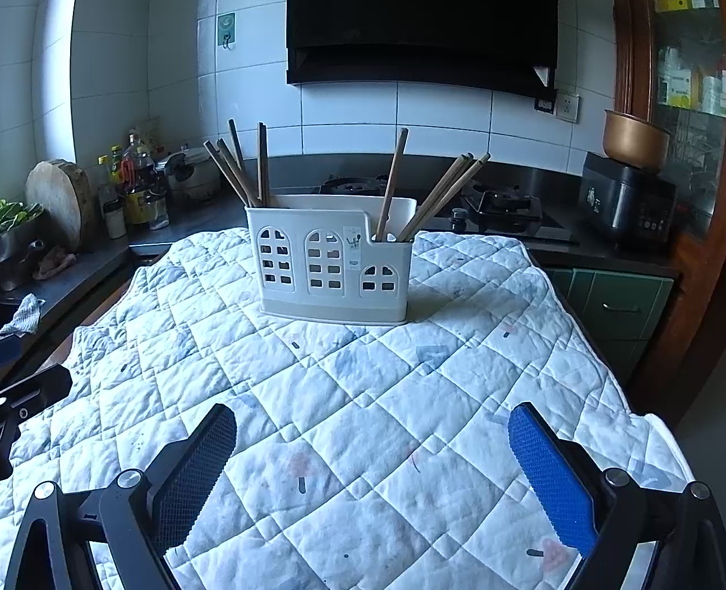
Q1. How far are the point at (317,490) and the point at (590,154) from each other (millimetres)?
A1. 1117 millimeters.

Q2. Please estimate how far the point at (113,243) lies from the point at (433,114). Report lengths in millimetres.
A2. 1087 millimeters.

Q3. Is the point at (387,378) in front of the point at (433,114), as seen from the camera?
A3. Yes.

